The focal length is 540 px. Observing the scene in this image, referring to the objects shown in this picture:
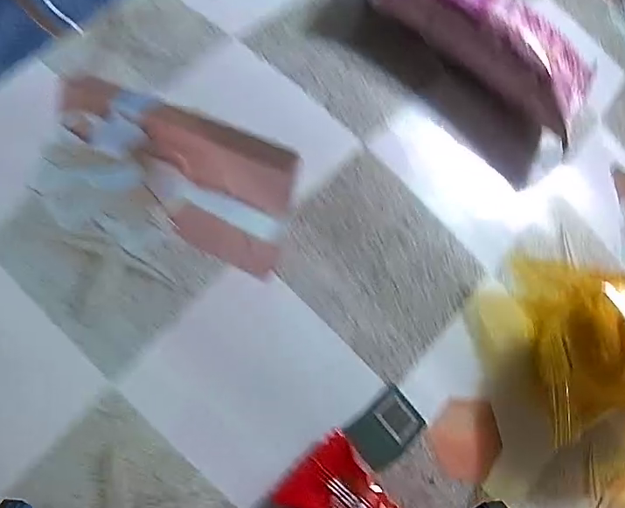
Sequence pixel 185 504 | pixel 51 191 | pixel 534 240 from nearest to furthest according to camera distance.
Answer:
1. pixel 185 504
2. pixel 51 191
3. pixel 534 240

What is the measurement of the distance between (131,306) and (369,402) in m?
0.081

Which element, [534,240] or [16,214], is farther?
[534,240]

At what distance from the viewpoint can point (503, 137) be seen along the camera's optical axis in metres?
0.218

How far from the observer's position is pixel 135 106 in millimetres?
180

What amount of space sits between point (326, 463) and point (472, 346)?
2.70 inches

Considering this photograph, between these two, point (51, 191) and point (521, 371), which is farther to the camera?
point (521, 371)

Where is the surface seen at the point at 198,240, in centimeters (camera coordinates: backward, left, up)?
(-17.0, 3.6, 0.5)

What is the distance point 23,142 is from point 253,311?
0.100 meters

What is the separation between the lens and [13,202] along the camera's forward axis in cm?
15.9

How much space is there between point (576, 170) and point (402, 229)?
0.101 metres

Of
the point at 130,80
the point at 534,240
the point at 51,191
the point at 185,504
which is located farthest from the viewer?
the point at 534,240

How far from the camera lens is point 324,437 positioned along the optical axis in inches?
6.27

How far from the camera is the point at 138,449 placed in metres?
0.144

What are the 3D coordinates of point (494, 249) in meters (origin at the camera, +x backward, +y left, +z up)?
(-0.198, -0.069, 0.004)

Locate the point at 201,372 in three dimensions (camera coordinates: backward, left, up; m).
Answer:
(-0.157, 0.033, -0.035)

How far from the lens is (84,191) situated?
6.53 inches

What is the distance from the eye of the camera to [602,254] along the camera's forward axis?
0.701 feet

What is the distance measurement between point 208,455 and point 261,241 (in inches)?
2.75

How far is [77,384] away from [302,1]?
0.582 feet

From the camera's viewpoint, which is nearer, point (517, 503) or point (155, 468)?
point (155, 468)

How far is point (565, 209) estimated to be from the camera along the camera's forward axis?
215mm

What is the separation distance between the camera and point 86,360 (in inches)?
5.86
